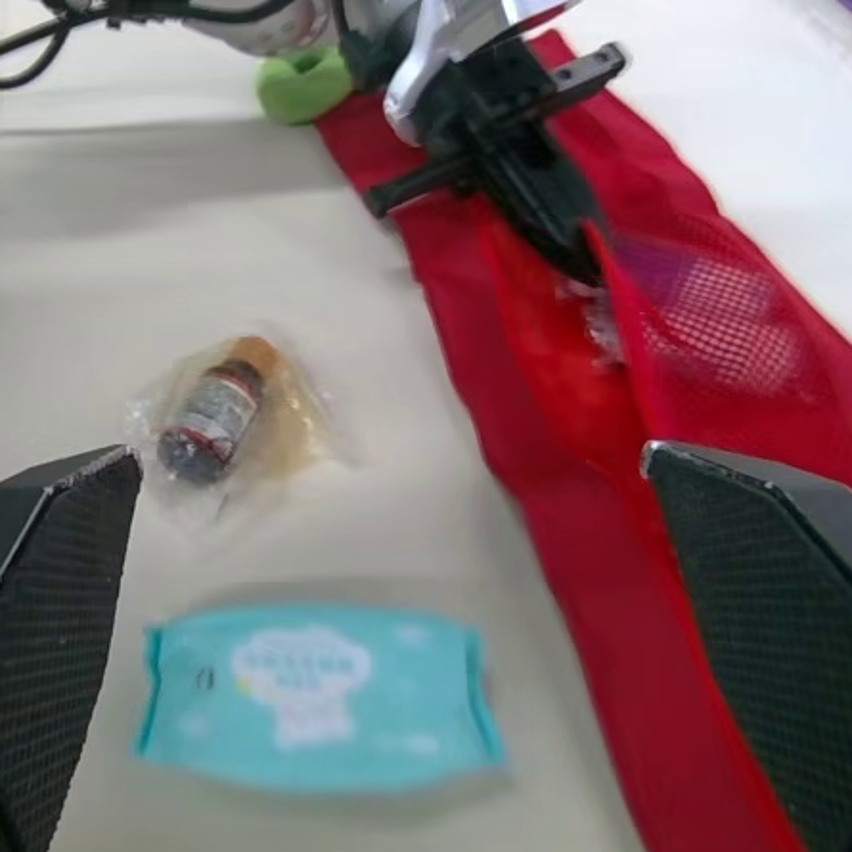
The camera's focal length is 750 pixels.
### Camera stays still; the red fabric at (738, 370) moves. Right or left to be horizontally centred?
Left

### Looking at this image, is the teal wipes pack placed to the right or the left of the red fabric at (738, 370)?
Left

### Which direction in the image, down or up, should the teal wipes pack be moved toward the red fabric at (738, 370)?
Up

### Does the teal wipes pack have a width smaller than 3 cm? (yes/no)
No

